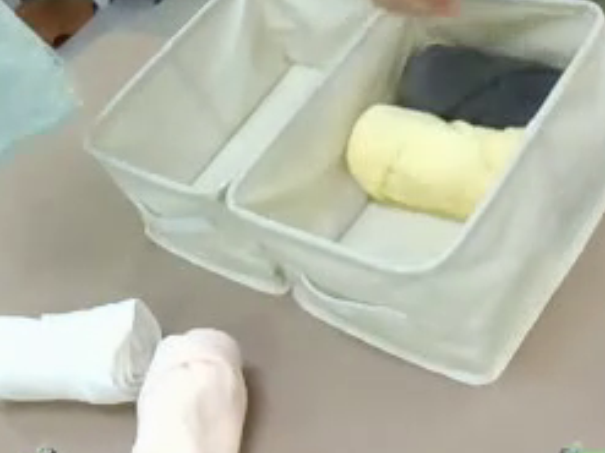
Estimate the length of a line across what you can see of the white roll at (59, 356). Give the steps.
Real span ~ 8.1 cm
Edges: (54, 313), (64, 398)
Span in the image = sqrt((64 - 54)**2 + (398 - 313)**2) = 86 px
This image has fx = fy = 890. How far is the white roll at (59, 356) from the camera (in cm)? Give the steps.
Distance from the camera = focal length * real span / span in the image = 890 * 8.1 / 86 = 83.8 cm
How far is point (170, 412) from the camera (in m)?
0.669
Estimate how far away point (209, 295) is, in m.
0.848
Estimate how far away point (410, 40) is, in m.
0.804
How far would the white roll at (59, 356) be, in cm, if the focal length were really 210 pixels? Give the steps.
Distance from the camera = focal length * real span / span in the image = 210 * 8.1 / 86 = 19.8 cm
